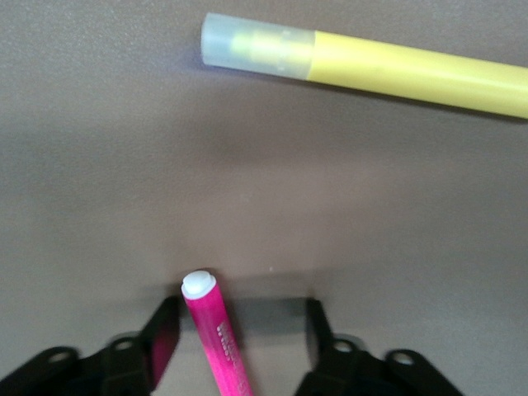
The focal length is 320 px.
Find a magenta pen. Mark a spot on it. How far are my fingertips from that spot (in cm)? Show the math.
Where the fingertips would meet: at (244, 315), depth ≈ 16.4 cm
Magenta pen: at (217, 335), depth ≈ 14.3 cm
Forward = object depth − fingertip depth = 14.3 − 16.4 = -2.1 cm
Right of the fingertips ≈ -1.1 cm
Down from the fingertips ≈ 0.2 cm
Total distance = √(forward² + right² + down²) = √((-2.1)² + (-1.1)² + 0.2²) = 2.4 cm
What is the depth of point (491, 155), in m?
0.125
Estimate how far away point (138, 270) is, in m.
0.143
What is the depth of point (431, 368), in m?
0.100
